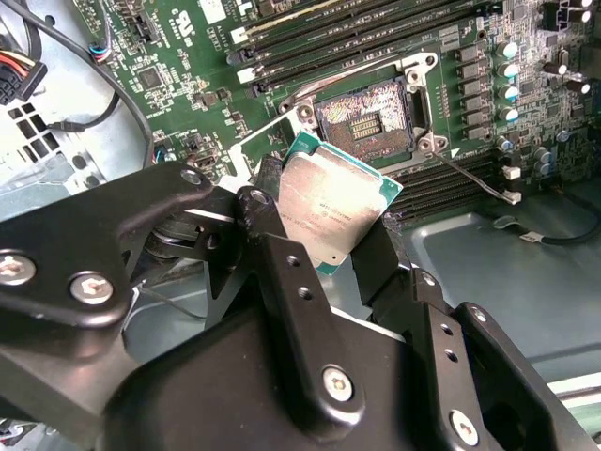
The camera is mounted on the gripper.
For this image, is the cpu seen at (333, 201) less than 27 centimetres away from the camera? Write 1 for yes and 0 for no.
1
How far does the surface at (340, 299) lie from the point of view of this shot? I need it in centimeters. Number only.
26.0
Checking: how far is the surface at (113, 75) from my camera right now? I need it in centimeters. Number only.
22.7
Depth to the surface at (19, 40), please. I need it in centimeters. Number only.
19.5
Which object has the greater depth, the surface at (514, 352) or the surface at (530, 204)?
surface at (530, 204)
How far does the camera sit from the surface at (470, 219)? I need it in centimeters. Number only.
28.5
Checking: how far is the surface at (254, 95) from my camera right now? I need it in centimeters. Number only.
22.0
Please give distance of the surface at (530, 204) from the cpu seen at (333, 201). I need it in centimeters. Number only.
20.5
